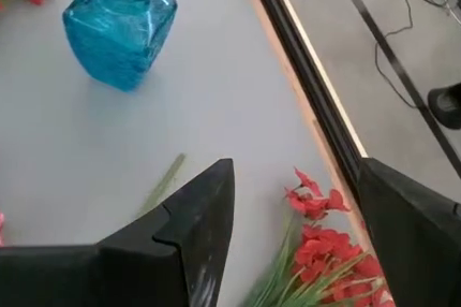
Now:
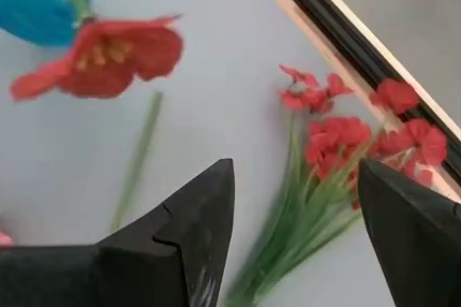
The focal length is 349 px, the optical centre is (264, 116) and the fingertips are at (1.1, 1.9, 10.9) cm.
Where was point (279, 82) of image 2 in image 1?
[286, 180]
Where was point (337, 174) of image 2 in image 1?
[319, 281]
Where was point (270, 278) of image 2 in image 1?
out of view
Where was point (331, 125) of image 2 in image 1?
[325, 235]
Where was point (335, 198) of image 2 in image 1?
[310, 303]
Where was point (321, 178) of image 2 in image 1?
[304, 281]
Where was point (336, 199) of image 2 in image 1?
[310, 304]
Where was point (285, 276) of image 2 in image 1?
out of view
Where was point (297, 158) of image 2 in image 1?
[286, 253]
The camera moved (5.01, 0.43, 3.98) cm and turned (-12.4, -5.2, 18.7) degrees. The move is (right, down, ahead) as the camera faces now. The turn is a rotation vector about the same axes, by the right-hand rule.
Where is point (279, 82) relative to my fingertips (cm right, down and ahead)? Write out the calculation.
Same point in image 1: (286, 180)
Lens distortion: small
Corrected for the turn = (286, 180) rotated by (12.4, 5.2, -18.7) degrees = (324, 90)
Shift in x = 324 - 279 = 45 px
Pixels from centre = 324 - 264 = 60 px
Depth = (focal length · move right - pixels from centre · move ahead) / shift = (349 · 5.01 - 60 · 3.98) / 45 = (1748.49 - 238.8) / 45 = 1509.69 / 45 = 33.5 cm
Right of the camera = (x - centre x) · depth / focal length = (279 - 264) · 33.5 / 349 = 1.4 cm
Down from the camera = (y - centre y) · depth / focal length = (82 - 116) · 33.5 / 349 = -3.3 cm
From the fingertips = (right, down, depth) - fingertips = (1.4, -3.3, 33.5) - (1.1, 1.9, 10.9) = (0.3, -5.2, 22.6) cm
Is that point where the fingertips would close? no
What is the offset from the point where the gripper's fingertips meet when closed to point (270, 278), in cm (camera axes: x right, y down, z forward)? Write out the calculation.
Same point in image 1: out of view, so can't triangulate
Estimated depth ≈ 25.5 cm
Right of the camera = (x - centre x) · depth / focal length = (270 - 264) · 25.5 / 349 = 0.4 cm
Down from the camera = (y - centre y) · depth / focal length = (278 - 116) · 25.5 / 349 = 11.8 cm
From the fingertips = (right, down, depth) - fingertips = (0.4, 11.8, 25.5) - (1.1, 1.9, 10.9) = (-0.7, 9.9, 14.6) cm
Is that point where the fingertips would close? no
